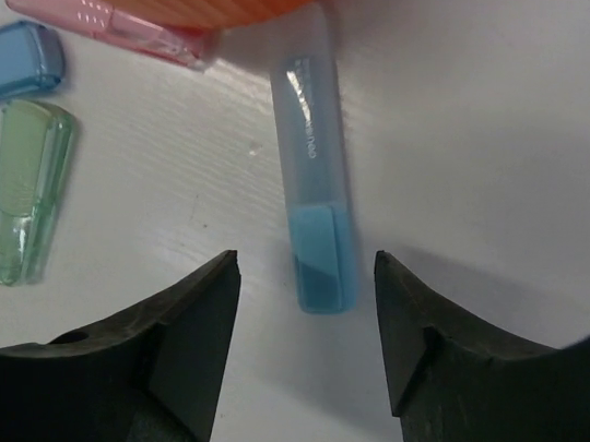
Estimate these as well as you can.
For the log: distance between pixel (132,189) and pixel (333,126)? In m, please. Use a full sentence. A string stretched from pixel (132,189) to pixel (333,126) would measure 0.092 m.
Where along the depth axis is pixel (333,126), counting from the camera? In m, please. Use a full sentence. Seen from the camera, pixel (333,126) lies at a depth of 0.158 m.
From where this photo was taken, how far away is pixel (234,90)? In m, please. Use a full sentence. The z-distance from the camera to pixel (234,90) is 0.172 m.
